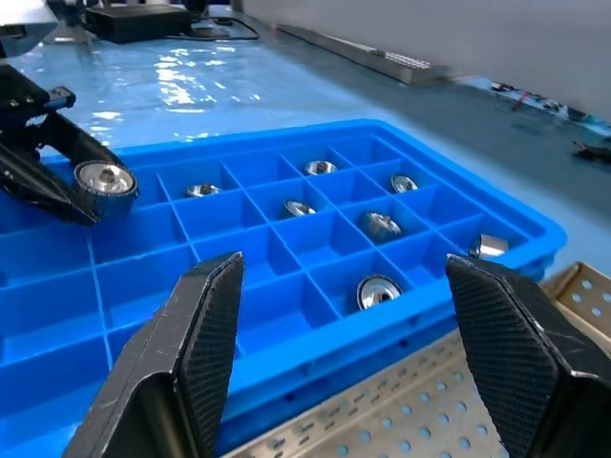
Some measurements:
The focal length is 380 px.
Compare the depth of the point at column 595, row 270 and the point at column 562, row 357. Which is farther? Answer: The point at column 595, row 270.
4 centimeters: is the point at column 507, row 410 farther than that from the camera? Answer: Yep.
Which is more close to camera, the point at column 200, row 403 or the point at column 477, row 365? Answer: The point at column 200, row 403.
Estimate the distance from the camera to the point at column 525, row 381. Answer: 6.8 centimeters.
What's the camera depth reading for the point at column 206, row 387? Answer: 7.0 centimeters.
Not the pixel distance, the real one: how far is the point at column 206, row 387 from the point at column 507, row 410? Answer: 5.9 centimeters.
